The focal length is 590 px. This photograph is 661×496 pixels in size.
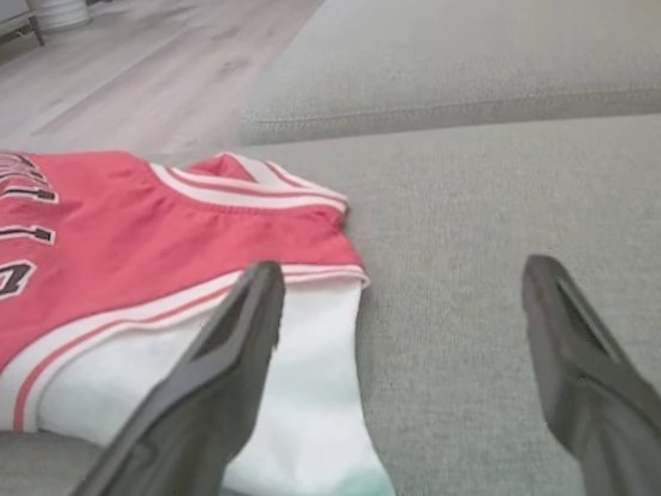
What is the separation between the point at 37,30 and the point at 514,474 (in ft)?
10.607

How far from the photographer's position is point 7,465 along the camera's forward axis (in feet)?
0.732

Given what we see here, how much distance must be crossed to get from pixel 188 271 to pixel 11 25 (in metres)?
2.936

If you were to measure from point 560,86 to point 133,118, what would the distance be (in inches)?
56.93

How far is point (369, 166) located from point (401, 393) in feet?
0.629

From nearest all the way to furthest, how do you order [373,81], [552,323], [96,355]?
[552,323], [96,355], [373,81]

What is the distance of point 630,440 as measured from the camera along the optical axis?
6.8 cm

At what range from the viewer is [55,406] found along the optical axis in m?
0.211

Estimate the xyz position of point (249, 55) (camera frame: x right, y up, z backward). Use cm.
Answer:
(-28.2, 67.9, -212.3)

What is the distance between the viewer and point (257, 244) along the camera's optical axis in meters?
0.281

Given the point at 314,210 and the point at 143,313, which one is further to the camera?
the point at 314,210

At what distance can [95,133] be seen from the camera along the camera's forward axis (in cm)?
169.4

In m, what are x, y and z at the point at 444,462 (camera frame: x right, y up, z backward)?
(0.036, -0.068, -0.186)

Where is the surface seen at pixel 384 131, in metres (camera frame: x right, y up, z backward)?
(0.056, 0.118, -0.602)

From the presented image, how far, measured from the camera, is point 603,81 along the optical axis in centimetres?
53.9

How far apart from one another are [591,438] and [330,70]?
0.618 m

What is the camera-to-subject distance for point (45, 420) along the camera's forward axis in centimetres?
21.6

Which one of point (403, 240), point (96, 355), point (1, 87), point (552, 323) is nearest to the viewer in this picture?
point (552, 323)

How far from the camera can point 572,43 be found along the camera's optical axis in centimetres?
58.3

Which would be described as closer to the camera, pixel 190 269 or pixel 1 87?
pixel 190 269

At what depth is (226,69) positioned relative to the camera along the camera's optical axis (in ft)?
6.670

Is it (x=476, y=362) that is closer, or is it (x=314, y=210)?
(x=476, y=362)

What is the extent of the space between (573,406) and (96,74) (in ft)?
8.035
